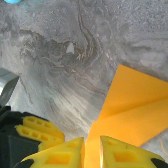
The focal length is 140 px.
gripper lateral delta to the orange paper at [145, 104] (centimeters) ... right 5.2
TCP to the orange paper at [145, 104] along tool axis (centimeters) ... 5.0
